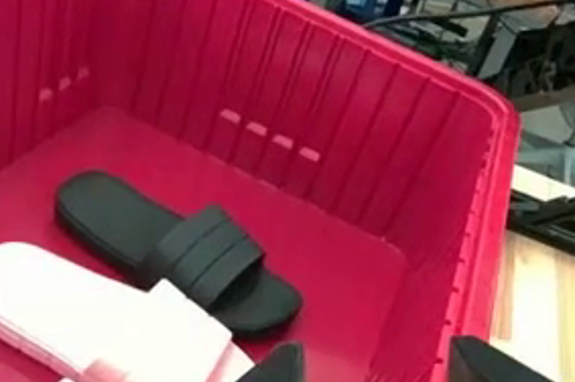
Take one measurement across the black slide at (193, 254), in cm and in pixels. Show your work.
Real size ≈ 23.8 cm
Edge pixels: (62, 187), (299, 308)
Apparent size = √((299 - 62)² + (308 - 187)²) = 266 px
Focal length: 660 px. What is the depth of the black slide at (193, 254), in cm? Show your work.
Distance from the camera = focal length · real size / apparent size = 660 · 23.8 / 266 = 59.1 cm
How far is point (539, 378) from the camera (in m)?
0.088
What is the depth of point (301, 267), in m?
0.667
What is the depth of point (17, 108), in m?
0.594
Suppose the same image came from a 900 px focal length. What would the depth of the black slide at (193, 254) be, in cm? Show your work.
Distance from the camera = focal length · real size / apparent size = 900 · 23.8 / 266 = 80.5 cm
